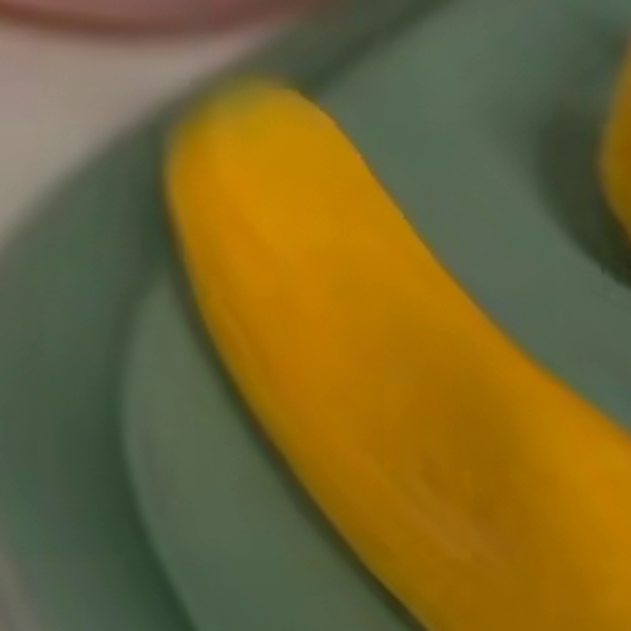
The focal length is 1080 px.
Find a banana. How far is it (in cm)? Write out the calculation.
Position in the image: (483, 448)
Edges: (404, 609), (601, 412)
Apparent size = √((601 − 404)² + (609 − 412)²) = 279 px
True size ≈ 3.8 cm
Depth = focal length × true size ÷ apparent size = 1080 × 3.8 ÷ 279 = 14.7 cm
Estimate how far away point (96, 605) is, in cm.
15.0
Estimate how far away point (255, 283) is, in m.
0.157
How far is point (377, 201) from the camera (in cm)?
16.7
